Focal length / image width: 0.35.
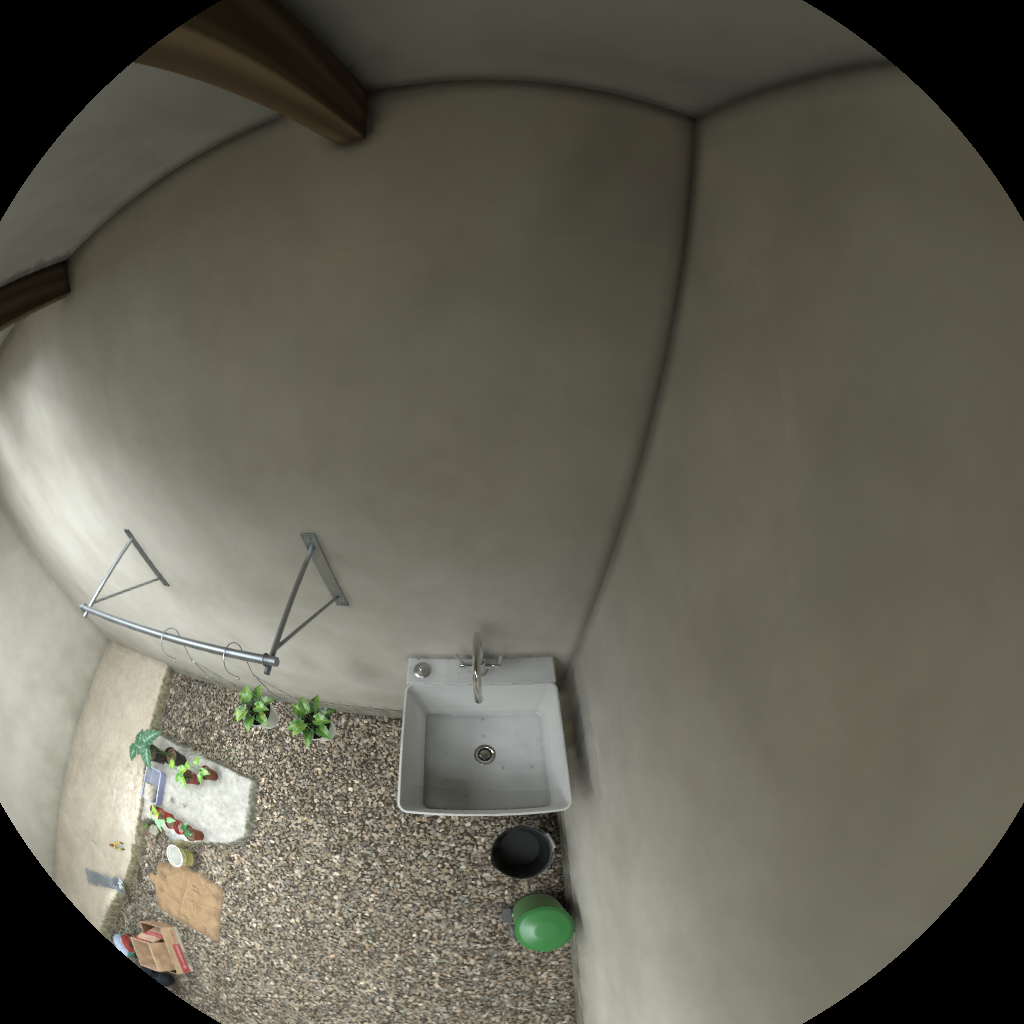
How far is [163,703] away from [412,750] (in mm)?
2311

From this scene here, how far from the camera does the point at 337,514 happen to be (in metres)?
0.78

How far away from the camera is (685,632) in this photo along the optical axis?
532mm

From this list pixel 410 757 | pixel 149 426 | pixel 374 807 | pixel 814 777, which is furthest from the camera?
pixel 374 807

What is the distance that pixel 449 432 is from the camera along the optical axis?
661 mm

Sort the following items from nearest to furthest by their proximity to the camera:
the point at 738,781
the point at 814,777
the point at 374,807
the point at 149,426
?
the point at 814,777 → the point at 738,781 → the point at 149,426 → the point at 374,807

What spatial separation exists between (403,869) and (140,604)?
6.350ft

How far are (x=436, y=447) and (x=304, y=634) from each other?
39.40 inches

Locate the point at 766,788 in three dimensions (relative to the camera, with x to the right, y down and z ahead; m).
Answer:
(0.315, 0.343, 0.262)

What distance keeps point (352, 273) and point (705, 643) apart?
81.5 centimetres

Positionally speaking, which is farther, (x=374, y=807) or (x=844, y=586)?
(x=374, y=807)

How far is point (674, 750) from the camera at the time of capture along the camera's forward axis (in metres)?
0.51

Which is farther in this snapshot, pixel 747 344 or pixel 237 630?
pixel 237 630

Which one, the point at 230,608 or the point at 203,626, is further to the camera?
the point at 203,626

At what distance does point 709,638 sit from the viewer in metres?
0.46

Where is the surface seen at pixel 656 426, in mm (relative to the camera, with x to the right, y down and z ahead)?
(284, -168, 646)

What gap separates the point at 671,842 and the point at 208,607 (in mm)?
1698

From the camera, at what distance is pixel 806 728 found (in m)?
0.24

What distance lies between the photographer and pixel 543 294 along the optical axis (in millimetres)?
500

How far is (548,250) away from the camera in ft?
1.48

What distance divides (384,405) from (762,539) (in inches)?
25.32

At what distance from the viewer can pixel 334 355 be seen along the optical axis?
536mm

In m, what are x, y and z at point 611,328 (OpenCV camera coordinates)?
(0.172, -0.317, 0.541)
